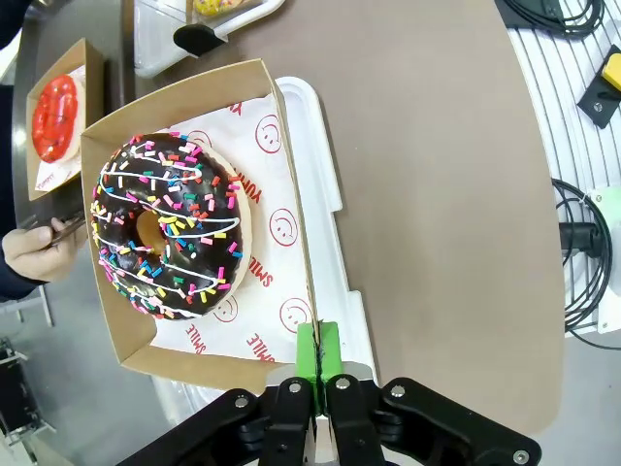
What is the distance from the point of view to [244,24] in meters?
0.427

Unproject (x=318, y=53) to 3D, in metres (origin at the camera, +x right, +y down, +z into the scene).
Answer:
(0.012, -0.239, 0.416)

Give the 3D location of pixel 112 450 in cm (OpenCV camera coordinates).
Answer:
(-180.7, 195.6, 242.6)

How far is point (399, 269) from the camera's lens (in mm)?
415

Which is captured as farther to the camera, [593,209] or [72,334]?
[72,334]

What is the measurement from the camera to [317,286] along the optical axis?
0.448 m

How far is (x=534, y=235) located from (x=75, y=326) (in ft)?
9.762

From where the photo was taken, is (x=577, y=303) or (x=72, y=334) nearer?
(x=577, y=303)

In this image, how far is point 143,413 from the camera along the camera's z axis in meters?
2.103

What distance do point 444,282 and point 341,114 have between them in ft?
0.789

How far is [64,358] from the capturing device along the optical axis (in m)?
2.483

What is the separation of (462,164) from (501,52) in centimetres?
15.1

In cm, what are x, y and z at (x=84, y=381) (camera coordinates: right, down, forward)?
(-191.1, 122.4, 238.4)

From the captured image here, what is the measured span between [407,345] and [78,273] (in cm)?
253.1

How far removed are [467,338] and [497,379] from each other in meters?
0.075

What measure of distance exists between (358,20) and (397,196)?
0.235 m

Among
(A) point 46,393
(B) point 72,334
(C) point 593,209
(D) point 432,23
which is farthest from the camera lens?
(A) point 46,393

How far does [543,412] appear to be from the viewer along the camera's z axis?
14.14 inches

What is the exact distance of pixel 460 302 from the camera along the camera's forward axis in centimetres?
39.1

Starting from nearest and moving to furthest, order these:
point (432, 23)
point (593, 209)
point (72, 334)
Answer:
point (432, 23) → point (593, 209) → point (72, 334)

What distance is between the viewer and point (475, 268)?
380mm

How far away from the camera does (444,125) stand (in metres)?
0.374

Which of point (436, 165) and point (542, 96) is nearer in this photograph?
point (436, 165)
